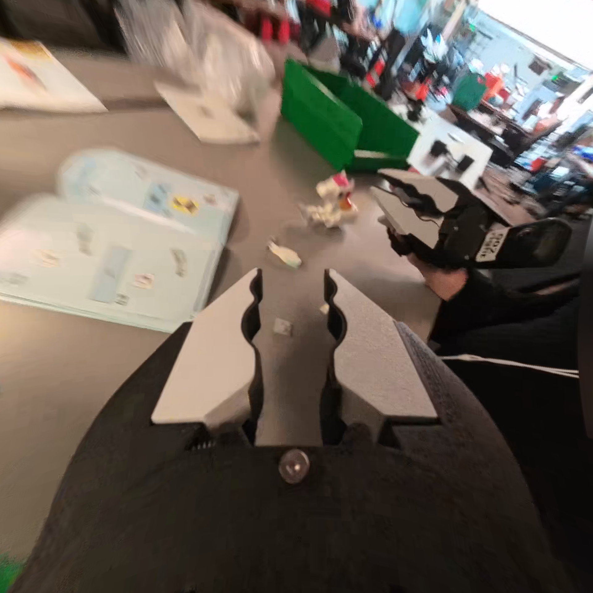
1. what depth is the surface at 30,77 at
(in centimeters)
About 36.0 centimeters from the camera.
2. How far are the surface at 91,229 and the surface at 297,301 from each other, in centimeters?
approx 21.5 centimeters
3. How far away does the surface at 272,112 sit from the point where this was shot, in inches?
Around 23.9 inches.
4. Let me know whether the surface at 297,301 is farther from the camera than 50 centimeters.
no
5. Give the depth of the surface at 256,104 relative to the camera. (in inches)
Close to 21.2 inches.
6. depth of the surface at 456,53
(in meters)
Estimated at 4.497 meters.
